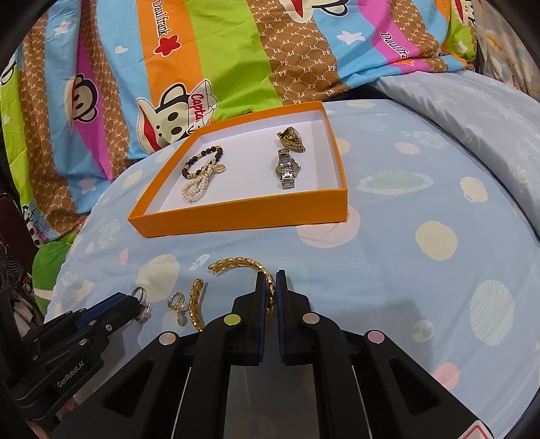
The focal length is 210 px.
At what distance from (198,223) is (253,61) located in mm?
392

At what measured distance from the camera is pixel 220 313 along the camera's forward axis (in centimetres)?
12.8

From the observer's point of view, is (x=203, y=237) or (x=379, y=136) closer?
(x=203, y=237)

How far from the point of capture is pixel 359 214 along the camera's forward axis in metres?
0.15

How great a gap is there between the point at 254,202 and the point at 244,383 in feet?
0.39

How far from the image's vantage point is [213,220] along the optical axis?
166 millimetres

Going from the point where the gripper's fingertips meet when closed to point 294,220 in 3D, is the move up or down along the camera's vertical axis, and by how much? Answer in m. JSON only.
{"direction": "up", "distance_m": 0.041}

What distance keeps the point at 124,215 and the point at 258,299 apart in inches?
10.90

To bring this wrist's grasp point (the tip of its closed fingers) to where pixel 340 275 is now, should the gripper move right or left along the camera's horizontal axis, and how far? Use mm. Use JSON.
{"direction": "right", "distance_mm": 42}

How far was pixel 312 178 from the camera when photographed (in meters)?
0.19

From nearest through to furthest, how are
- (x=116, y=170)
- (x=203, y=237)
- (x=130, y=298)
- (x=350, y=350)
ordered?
(x=350, y=350) → (x=130, y=298) → (x=203, y=237) → (x=116, y=170)

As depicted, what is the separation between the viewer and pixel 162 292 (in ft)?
0.50

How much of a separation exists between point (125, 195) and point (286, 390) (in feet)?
1.21

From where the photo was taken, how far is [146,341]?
0.12 m

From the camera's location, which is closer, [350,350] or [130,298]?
[350,350]

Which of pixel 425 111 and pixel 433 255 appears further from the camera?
pixel 425 111

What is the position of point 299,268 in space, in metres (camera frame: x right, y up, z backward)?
(0.019, -0.027, -0.135)

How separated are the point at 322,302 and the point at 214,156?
0.824 feet

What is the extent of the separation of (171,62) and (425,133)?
52.9 cm

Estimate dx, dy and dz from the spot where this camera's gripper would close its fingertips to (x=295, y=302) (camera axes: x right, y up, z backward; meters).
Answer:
(0.009, 0.003, 0.042)

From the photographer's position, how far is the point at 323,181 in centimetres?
18.6

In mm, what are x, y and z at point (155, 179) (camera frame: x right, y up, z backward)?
(-144, 59, -226)

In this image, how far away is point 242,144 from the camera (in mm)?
282

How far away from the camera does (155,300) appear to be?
147 mm

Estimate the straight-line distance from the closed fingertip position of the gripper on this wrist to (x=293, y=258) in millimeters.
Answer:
24

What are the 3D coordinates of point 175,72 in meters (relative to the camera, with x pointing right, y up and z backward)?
(-0.222, 0.358, -0.348)

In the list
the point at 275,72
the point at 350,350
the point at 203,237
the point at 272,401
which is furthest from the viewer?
the point at 275,72
